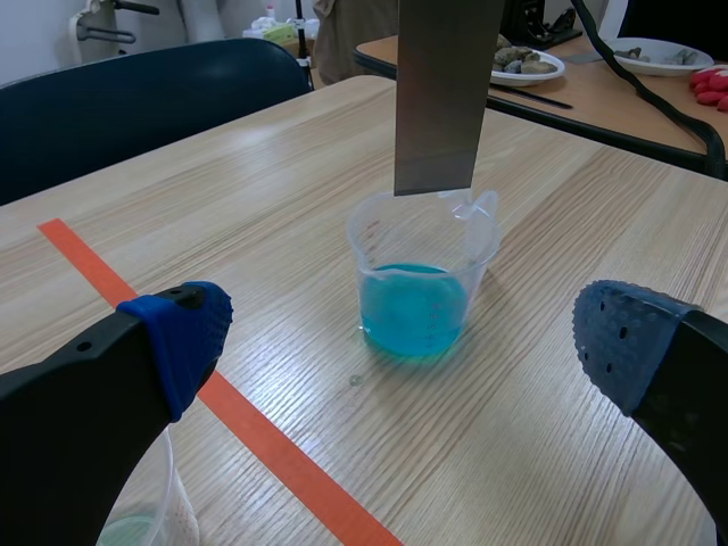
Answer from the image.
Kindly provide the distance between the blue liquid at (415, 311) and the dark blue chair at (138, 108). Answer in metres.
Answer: 0.488m
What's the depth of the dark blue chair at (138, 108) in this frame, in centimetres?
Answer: 55.9cm
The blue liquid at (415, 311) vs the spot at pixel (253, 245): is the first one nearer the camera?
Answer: yes
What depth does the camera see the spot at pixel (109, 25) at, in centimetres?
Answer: 194.5cm
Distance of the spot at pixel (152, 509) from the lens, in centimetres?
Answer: 23.4cm
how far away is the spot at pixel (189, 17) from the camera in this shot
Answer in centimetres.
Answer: 216.0cm
